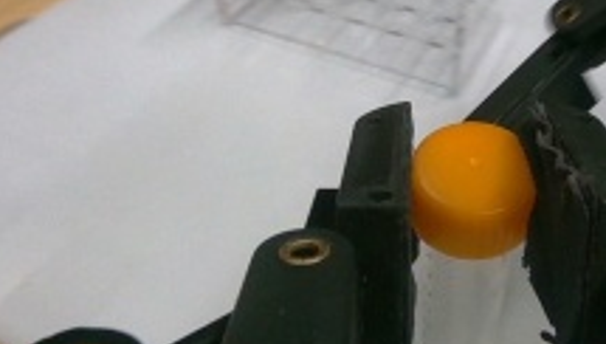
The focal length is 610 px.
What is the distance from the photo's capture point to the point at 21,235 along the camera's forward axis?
29.1 cm

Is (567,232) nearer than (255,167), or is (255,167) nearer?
(567,232)

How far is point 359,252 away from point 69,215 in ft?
0.80

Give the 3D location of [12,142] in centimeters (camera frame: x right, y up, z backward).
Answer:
(-14.1, 1.6, -33.1)

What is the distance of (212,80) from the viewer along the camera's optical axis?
35.1 cm

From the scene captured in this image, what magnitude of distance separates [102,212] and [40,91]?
102 mm

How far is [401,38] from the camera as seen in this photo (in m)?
0.36

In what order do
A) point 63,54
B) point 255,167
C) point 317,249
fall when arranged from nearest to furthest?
1. point 317,249
2. point 255,167
3. point 63,54

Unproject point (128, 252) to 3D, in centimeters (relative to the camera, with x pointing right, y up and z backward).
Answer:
(-7.2, -3.3, -27.8)

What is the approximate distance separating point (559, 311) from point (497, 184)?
1.9 cm

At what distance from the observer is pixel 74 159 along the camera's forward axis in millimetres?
319

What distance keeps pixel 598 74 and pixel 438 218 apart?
0.29 meters

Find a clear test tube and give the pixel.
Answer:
[472,187]

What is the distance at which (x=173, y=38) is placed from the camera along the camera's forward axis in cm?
38.1

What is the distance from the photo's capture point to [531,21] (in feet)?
1.19

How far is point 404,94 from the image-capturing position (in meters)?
0.33

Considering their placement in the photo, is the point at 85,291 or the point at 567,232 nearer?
the point at 567,232

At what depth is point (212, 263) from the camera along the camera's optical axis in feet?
0.89
